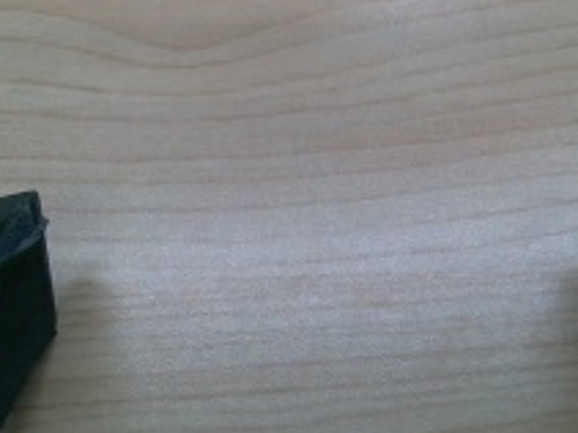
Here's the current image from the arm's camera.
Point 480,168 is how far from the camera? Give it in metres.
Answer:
Around 0.111 metres.
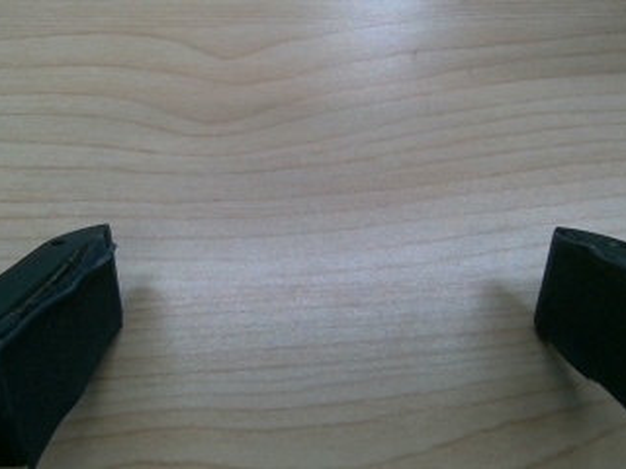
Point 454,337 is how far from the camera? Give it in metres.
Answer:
Around 0.099 metres.
